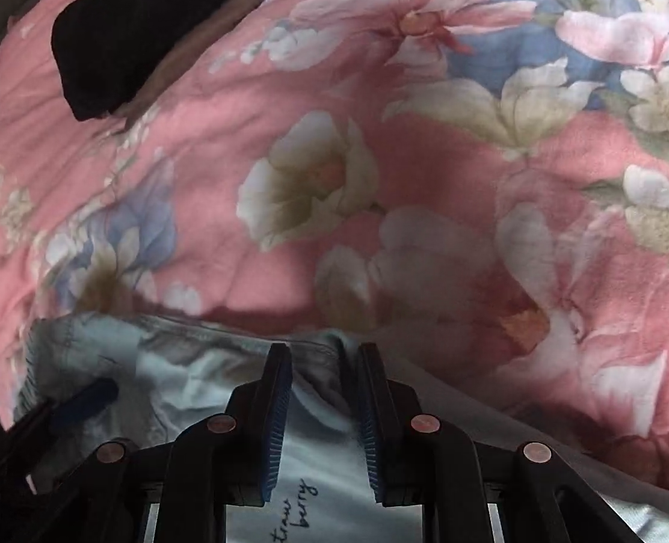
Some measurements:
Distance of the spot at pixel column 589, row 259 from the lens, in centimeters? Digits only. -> 10.7
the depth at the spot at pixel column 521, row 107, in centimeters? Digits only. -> 13.4
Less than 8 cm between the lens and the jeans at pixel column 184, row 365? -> no
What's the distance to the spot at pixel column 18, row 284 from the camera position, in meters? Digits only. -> 0.354
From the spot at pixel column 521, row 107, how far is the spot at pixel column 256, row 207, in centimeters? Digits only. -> 13.4
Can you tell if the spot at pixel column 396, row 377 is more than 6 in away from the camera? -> no
